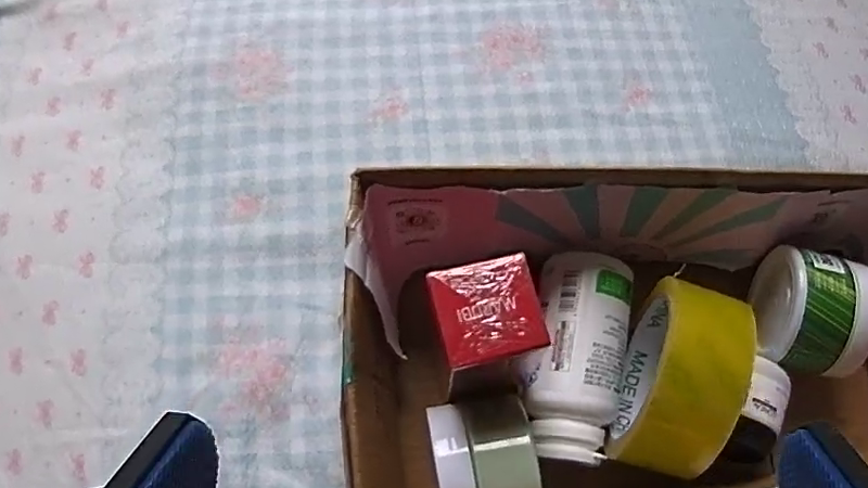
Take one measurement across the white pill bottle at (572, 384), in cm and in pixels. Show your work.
Physical size ~ 10.6 cm
Opposite edges: (560, 461), (594, 253)
Size in the image = sqrt((594 - 560)**2 + (461 - 253)**2) = 211 px
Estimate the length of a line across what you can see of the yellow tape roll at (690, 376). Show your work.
Physical size ~ 8.8 cm
Opposite edges: (660, 473), (710, 289)
Size in the image = sqrt((710 - 660)**2 + (473 - 289)**2) = 191 px
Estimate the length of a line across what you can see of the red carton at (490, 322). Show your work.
Physical size ~ 4.1 cm
Opposite edges: (438, 337), (539, 310)
Size in the image = sqrt((539 - 438)**2 + (337 - 310)**2) = 105 px
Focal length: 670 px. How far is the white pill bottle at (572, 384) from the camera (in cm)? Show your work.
Depth = focal length * physical size / size in the image = 670 * 10.6 / 211 = 33.7 cm
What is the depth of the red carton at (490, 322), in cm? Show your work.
Depth = focal length * physical size / size in the image = 670 * 4.1 / 105 = 26.2 cm
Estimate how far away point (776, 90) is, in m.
0.46
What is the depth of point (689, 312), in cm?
29.0
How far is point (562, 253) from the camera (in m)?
0.35
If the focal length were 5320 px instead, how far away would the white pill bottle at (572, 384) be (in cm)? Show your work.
Depth = focal length * physical size / size in the image = 5320 * 10.6 / 211 = 267.3 cm
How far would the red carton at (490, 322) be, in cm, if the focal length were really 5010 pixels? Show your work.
Depth = focal length * physical size / size in the image = 5010 * 4.1 / 105 = 195.6 cm
